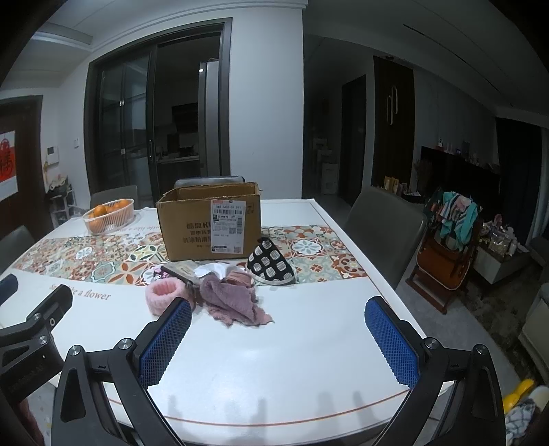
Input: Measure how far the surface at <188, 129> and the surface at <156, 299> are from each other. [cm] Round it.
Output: 386cm.
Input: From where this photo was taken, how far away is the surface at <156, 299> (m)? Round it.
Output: 0.29m.
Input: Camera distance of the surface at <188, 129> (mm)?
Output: 3240mm.
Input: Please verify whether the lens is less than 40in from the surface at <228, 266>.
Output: Yes.
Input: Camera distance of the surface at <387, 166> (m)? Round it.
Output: 2.43m.
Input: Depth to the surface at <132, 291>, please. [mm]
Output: 358mm.
